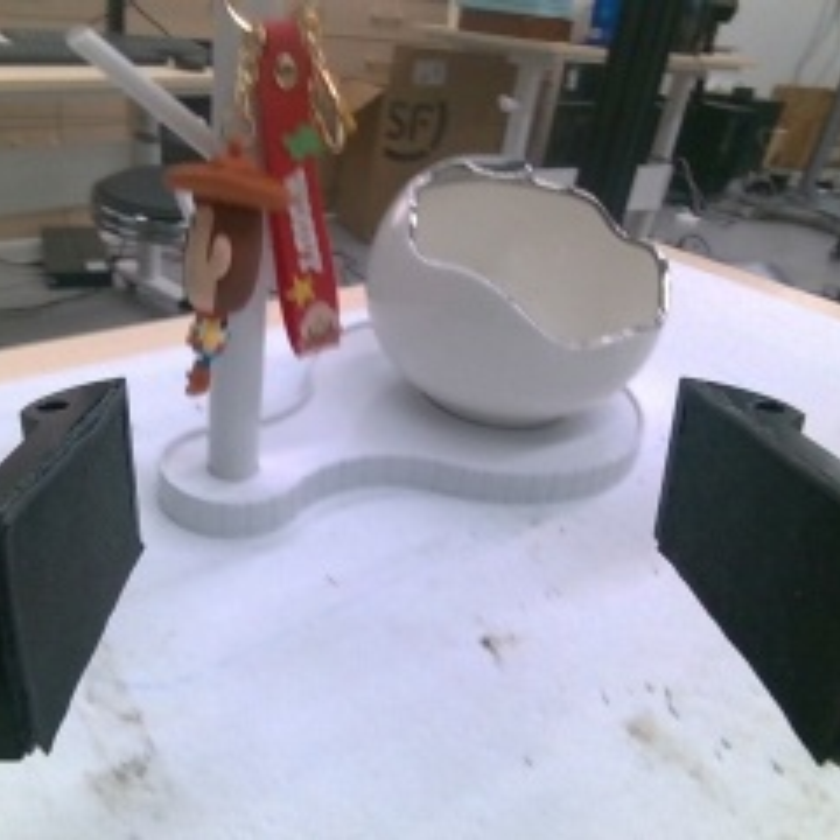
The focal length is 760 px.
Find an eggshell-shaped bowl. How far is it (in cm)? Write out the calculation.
Position in the image: (505, 302)
Edge pixels: (378, 232), (641, 363)
Span in the image = √((641 − 378)² + (363 − 232)²) = 294 px
Real span ≈ 12.5 cm
Depth = focal length × real span / span in the image = 760 × 12.5 / 294 = 32.3 cm
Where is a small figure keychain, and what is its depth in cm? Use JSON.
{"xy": [236, 194], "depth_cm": 20.8}
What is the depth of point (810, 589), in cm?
7.6
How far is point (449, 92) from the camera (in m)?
2.394
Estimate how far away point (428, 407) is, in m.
0.359
